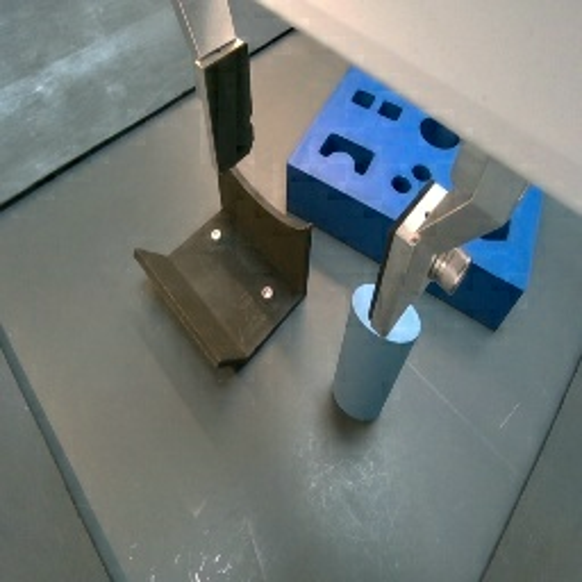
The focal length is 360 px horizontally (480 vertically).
measured depth of pixel (112, 417) ... 288 millimeters
Euclidean distance pixel (269, 553) to pixel (112, 417) ... 149 millimeters
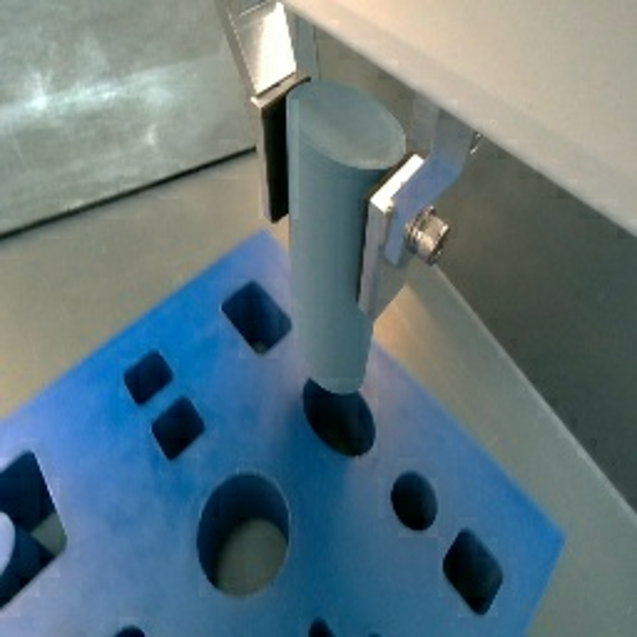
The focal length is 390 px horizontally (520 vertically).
measured depth of pixel (133, 162) ... 377 millimeters
Euclidean distance pixel (585, 367) to pixel (444, 434) ... 120 millimeters
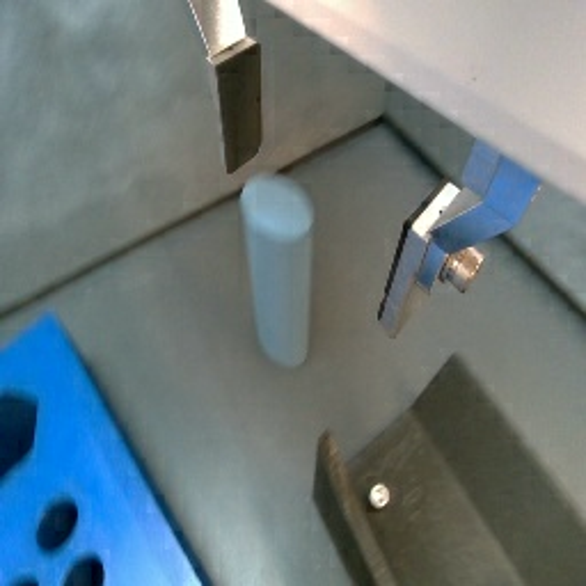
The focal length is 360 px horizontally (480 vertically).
measured depth of pixel (85, 477) ... 177 millimeters
Euclidean distance pixel (264, 559) to pixel (509, 509) ... 137 millimeters
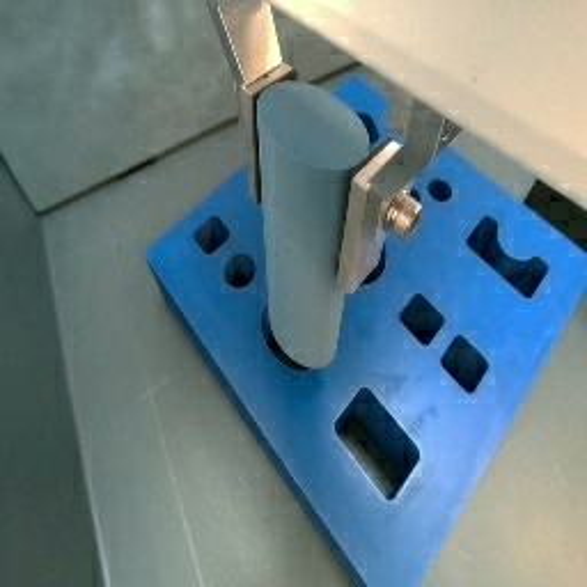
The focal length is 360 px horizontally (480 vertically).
measured depth of pixel (560, 368) ... 270 millimeters
Euclidean distance pixel (315, 134) to pixel (349, 285) ... 42 millimeters
